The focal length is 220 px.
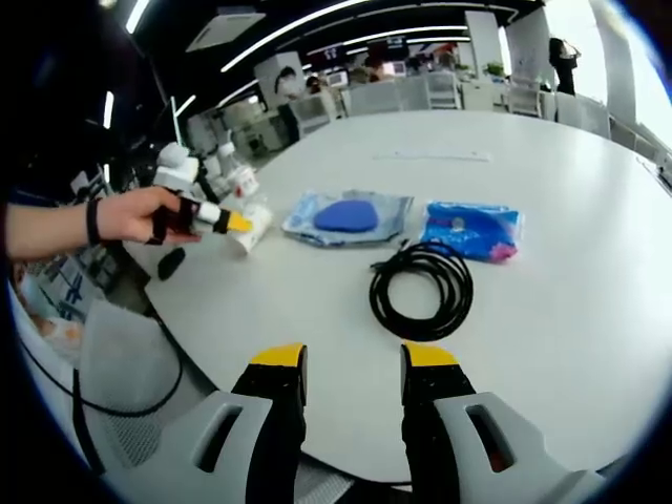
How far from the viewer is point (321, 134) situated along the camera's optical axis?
0.897 meters

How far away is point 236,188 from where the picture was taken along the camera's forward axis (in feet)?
1.295

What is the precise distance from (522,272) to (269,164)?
2.725 feet

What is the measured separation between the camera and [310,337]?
225 millimetres

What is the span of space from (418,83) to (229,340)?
1.246 meters

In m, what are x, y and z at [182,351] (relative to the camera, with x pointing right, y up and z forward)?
(-0.255, -0.163, 0.247)

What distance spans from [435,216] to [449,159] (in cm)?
24.8

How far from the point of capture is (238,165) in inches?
15.03

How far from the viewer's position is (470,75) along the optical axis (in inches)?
90.90

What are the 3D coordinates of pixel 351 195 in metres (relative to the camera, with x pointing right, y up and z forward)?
(0.009, 0.091, 0.390)

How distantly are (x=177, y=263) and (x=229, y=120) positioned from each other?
471.1 centimetres

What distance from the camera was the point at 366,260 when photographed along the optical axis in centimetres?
28.4

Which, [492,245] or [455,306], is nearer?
[455,306]

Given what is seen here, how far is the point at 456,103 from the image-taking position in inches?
86.44

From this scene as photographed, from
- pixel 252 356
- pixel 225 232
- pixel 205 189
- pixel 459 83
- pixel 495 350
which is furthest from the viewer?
pixel 459 83

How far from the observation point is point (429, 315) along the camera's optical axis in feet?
0.678

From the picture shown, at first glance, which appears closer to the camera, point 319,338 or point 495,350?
point 495,350
